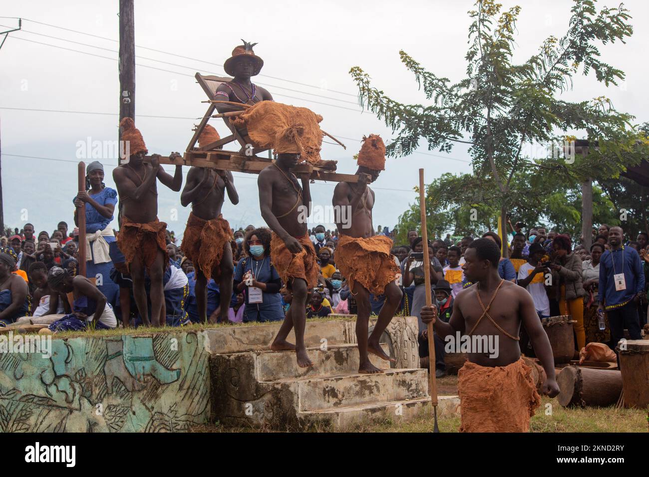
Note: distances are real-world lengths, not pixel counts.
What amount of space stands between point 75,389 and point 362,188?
3.33 metres

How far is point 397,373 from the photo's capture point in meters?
7.81

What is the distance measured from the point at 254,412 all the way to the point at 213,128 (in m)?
3.46

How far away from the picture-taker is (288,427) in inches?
272

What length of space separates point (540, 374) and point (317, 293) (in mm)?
3537

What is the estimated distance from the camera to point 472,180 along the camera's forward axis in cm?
1288

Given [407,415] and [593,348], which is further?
[593,348]

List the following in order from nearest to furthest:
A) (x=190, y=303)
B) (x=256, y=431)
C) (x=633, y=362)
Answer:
1. (x=256, y=431)
2. (x=633, y=362)
3. (x=190, y=303)

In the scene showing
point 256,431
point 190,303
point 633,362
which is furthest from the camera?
point 190,303

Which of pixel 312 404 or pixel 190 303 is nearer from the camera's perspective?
pixel 312 404

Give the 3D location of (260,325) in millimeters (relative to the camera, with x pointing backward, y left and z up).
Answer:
(-8352, 683, -929)

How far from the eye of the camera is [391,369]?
8047 mm

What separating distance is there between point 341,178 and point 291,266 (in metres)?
1.32

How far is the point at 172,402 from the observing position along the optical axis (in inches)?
290

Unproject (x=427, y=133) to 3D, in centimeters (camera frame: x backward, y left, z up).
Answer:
(-1263, -166, 170)

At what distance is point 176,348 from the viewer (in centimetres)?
740

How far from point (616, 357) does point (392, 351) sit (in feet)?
9.99

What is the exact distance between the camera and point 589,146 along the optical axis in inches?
496

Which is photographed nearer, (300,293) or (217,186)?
(300,293)

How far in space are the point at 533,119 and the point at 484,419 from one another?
7536mm

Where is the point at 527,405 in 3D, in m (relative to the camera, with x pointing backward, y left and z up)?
(-5.32, -1.39, -1.14)

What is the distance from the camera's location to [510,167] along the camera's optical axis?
12273 millimetres

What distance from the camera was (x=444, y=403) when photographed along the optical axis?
780cm
